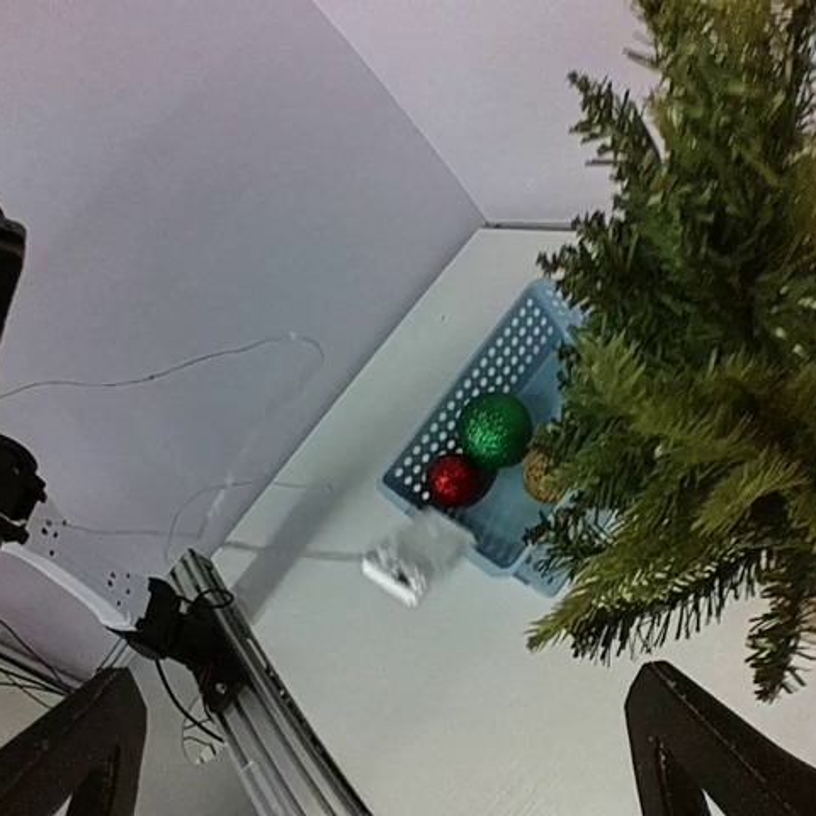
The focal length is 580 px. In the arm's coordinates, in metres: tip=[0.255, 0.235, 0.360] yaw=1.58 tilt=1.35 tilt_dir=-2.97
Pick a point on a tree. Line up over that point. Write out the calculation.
Tree: pixel (753, 366)
Spot straight below the gripper: (711, 801)
Error right in the picture: about 0.092 m
Error up in the picture: about 0.077 m
Picture right, in the arm's axes = (cos(yaw), sin(yaw)) = (cos(1.58), sin(1.58)) = (-0.009, 1.000)
Picture up, in the arm's axes = (-sin(yaw), cos(yaw)) = (-1.000, -0.009)
Move = error right * picture right + error up * picture up = 0.092 * (-0.009, 1.000) + 0.077 * (-1.000, -0.009) = (-0.078, 0.091) m
Target = tip + move = (0.255, 0.235) + (-0.078, 0.091) = (0.177, 0.326) m
Distance to move = sqrt((-0.078)^2 + 0.091^2) = 0.120 m
Lined up before moving (within 0.02 m)? 0.120 >= 0.02, so no
